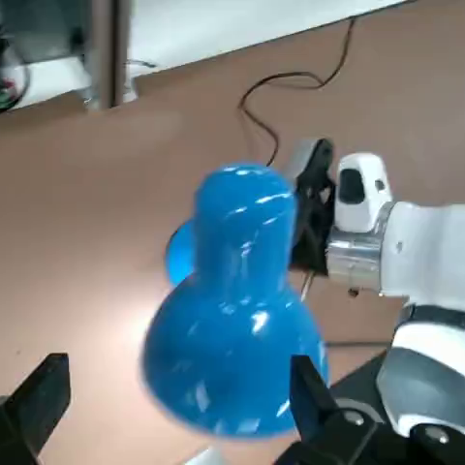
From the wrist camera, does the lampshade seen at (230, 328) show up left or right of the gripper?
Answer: right
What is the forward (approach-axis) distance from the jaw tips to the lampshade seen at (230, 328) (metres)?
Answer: approx. 0.032 m
